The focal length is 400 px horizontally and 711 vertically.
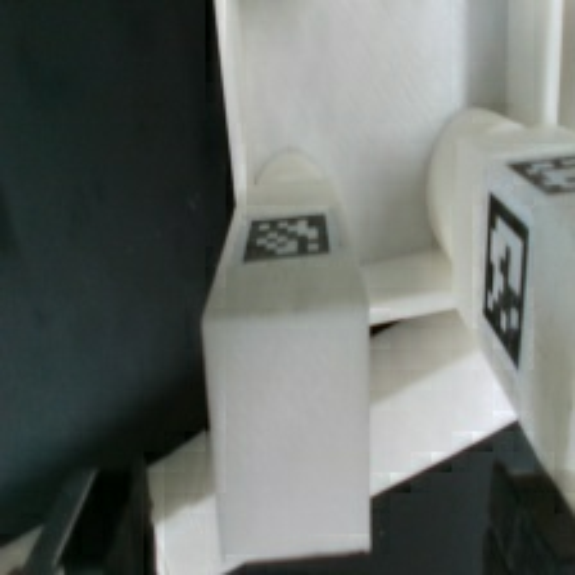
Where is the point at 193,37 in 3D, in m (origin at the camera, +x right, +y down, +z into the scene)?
(-0.036, -0.051, 0.149)

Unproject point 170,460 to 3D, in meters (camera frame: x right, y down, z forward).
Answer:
(-0.051, 0.043, 0.173)

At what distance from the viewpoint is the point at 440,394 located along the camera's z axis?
5.78 inches

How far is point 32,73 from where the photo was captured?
15.1 cm

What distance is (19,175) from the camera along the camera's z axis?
158 millimetres

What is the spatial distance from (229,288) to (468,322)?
0.300 feet

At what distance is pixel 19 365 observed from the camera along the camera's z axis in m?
0.174

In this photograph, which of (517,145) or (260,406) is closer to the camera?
(260,406)

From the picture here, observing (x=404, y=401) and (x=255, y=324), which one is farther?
(x=404, y=401)

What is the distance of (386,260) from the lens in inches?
6.47

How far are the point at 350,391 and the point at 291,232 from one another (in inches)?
1.33

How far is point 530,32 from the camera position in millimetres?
140

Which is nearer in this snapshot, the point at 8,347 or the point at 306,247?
the point at 306,247

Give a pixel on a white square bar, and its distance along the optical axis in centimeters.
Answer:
(283, 386), 7.7 centimeters

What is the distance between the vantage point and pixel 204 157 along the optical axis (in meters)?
0.158

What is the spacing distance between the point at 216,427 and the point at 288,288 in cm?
2.1

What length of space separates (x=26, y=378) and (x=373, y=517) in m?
0.158

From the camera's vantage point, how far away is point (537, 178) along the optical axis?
107 millimetres
